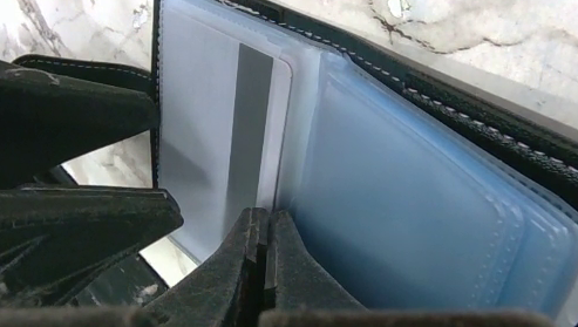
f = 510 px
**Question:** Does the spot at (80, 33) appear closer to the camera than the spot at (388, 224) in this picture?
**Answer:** Nope

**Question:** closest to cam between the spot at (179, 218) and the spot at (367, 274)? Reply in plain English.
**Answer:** In the depth comparison of the spot at (179, 218) and the spot at (367, 274), the closer one is the spot at (367, 274).

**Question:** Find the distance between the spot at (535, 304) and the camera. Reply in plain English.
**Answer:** The distance between the lens and the spot at (535, 304) is 90 mm.

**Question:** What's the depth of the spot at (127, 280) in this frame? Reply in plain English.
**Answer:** The depth of the spot at (127, 280) is 261 mm.

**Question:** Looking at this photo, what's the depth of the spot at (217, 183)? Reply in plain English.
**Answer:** The distance from the camera to the spot at (217, 183) comes out to 161 mm.

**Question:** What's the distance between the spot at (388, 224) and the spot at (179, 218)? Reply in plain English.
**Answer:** The Euclidean distance from the spot at (388, 224) to the spot at (179, 218) measures 65 mm.

